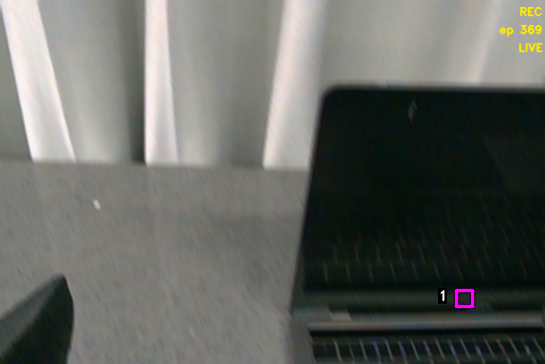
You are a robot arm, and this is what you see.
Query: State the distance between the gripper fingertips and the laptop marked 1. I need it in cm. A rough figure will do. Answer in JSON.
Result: {"result_cm": 37}
